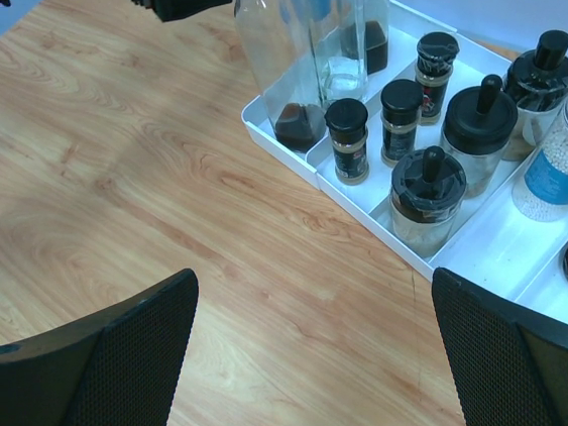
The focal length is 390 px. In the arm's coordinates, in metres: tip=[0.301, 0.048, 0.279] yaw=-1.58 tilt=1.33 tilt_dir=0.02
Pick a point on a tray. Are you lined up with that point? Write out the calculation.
Tray: at (507, 253)
Spot straight below the gripper: (348, 366)
Offset right in the picture ≈ 0.170 m
Offset up in the picture ≈ 0.107 m
Picture right, in the arm's axes = (cos(yaw), sin(yaw)) = (cos(-1.58), sin(-1.58)) = (-0.009, -1.000)
Picture up, in the arm's axes = (-sin(yaw), cos(yaw)) = (1.000, -0.009)
Move = offset right · picture right + offset up · picture up = 0.170 · (-0.009, -1.000) + 0.107 · (1.000, -0.009) = (0.105, -0.171) m
Target = tip + move = (0.301, 0.048) + (0.105, -0.171) = (0.406, -0.123) m
Length of the move = √(0.105² + (-0.171)²) = 0.201 m
Lined up (within 0.02 m)? 0.201 ≥ 0.02, so no
